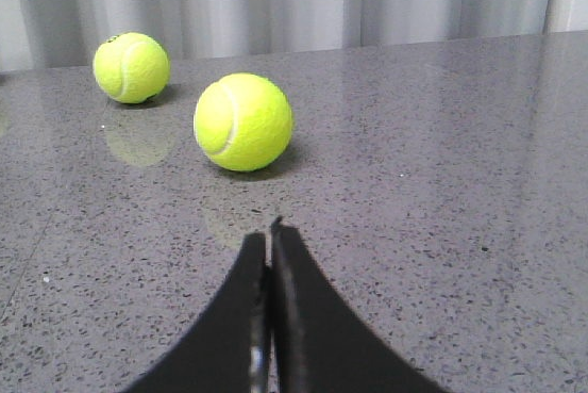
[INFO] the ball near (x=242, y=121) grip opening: 6cm.
